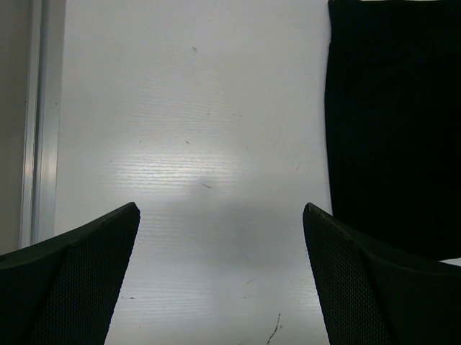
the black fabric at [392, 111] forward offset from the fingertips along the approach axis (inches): 8.5
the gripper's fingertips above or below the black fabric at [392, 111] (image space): below
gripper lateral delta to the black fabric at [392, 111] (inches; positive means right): +8.5
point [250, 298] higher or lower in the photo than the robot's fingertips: lower
